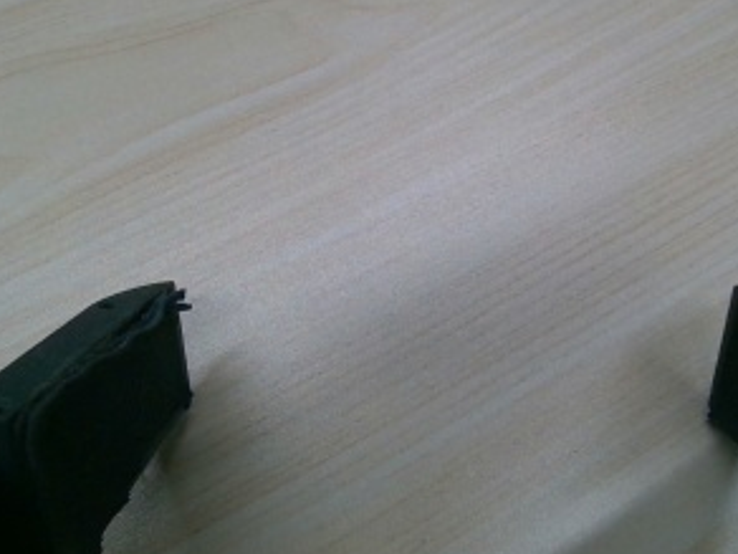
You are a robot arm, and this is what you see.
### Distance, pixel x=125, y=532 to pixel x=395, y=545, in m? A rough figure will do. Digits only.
0.05

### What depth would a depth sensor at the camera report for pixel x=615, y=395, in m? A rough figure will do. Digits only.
0.10

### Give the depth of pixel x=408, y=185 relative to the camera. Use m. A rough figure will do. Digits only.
0.12

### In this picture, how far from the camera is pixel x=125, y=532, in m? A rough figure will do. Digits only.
0.09

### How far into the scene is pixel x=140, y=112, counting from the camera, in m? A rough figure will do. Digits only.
0.13

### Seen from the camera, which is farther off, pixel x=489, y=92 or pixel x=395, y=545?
pixel x=489, y=92

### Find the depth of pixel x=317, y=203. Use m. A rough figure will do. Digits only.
0.12

